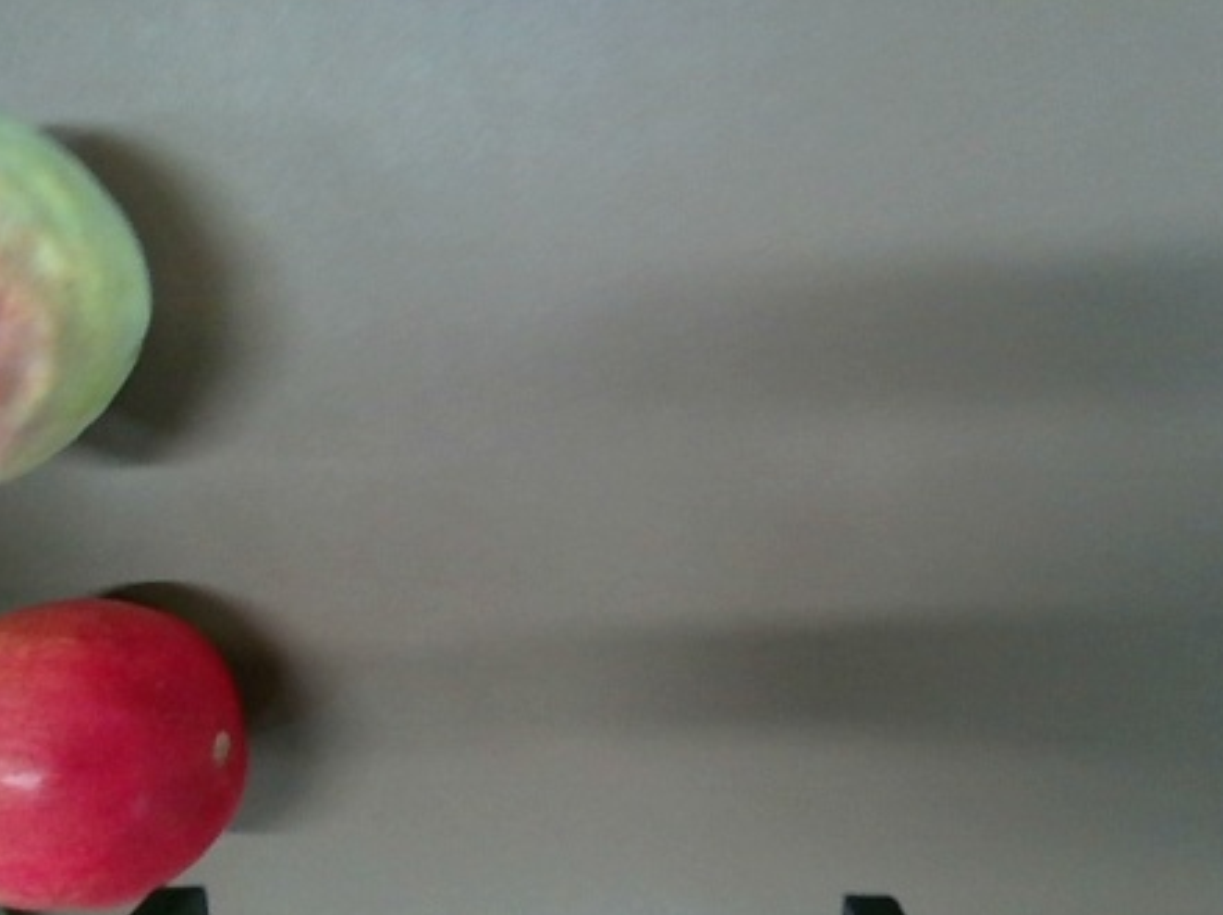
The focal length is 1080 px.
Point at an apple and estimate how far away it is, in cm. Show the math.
Location: (76, 752)
Endpoints: (70, 600), (70, 910)
Apparent span = 910 - 600 = 310 px
Actual span ~ 7.4 cm
Distance = focal length * actual span / apparent span = 1080 * 7.4 / 310 = 25.8 cm
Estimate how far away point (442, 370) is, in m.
0.261
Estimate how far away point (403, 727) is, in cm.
29.6
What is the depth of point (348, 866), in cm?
31.5
